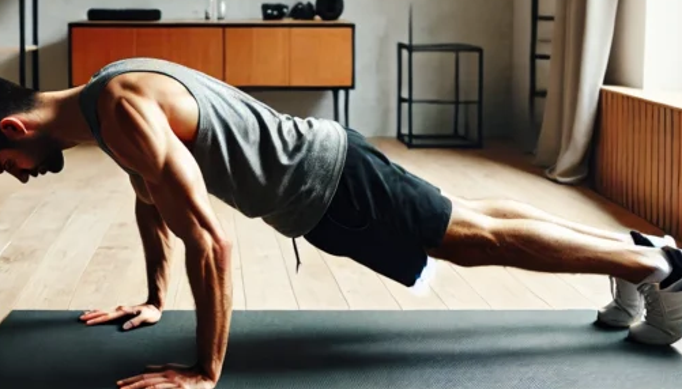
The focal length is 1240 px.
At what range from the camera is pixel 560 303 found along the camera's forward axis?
11.9 ft

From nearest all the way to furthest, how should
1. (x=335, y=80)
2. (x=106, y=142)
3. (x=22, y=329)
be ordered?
1. (x=106, y=142)
2. (x=22, y=329)
3. (x=335, y=80)

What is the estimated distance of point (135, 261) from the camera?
13.5 feet

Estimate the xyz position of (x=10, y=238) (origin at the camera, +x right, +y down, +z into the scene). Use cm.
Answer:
(-120, 16, 446)

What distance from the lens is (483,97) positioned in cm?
767

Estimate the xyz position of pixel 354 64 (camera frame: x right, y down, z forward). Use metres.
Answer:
(0.08, -0.78, 7.43)

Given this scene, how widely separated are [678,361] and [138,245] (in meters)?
2.05

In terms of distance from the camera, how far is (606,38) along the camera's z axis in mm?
5689

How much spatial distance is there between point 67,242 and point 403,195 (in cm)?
195

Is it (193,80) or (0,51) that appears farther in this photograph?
(0,51)

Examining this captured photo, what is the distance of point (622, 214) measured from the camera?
5125mm

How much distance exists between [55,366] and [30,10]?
494cm

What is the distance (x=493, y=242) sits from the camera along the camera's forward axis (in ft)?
9.29

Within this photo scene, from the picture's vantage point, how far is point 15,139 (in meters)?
2.67

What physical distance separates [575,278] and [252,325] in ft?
3.87

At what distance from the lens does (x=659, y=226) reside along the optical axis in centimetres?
486

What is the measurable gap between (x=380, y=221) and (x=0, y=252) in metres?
1.90

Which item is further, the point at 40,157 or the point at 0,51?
the point at 0,51

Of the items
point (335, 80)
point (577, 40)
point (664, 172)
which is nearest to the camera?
point (664, 172)

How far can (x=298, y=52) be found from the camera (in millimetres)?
6985

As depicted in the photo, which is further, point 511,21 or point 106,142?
point 511,21

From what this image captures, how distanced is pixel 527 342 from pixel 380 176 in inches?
26.0

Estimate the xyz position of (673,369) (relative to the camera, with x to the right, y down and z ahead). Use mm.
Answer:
(769, 405, 2938)
